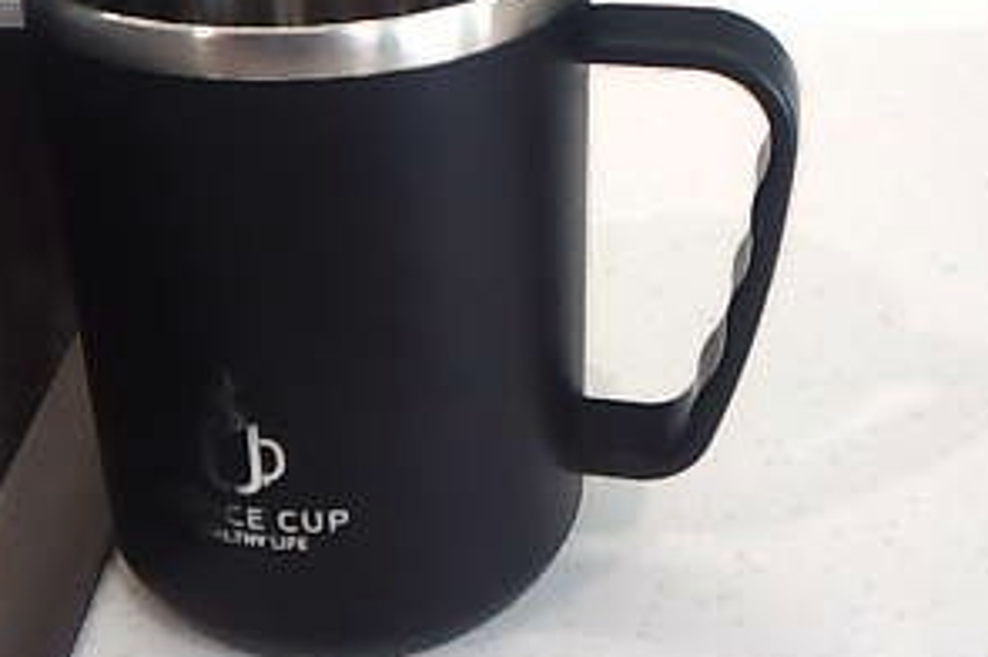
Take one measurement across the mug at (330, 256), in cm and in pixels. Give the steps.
Physical size ≈ 10.6 cm
Edge pixels: (77, 301), (790, 176)
Size in pixels = √((790 − 77)² + (301 − 176)²) = 724 px
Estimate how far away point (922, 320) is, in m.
0.33
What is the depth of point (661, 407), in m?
0.25
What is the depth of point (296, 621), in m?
0.23
